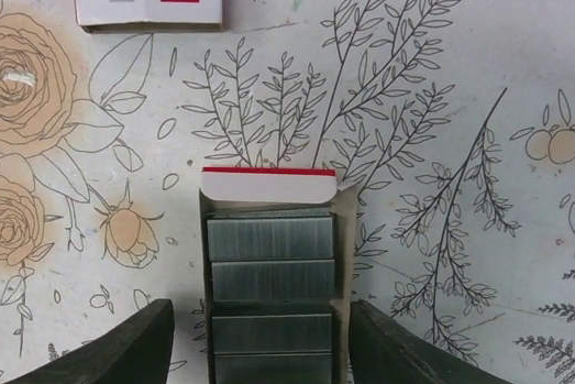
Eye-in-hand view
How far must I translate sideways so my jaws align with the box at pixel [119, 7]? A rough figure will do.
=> left 4 centimetres
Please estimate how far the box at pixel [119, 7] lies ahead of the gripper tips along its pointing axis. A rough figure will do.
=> about 4 centimetres
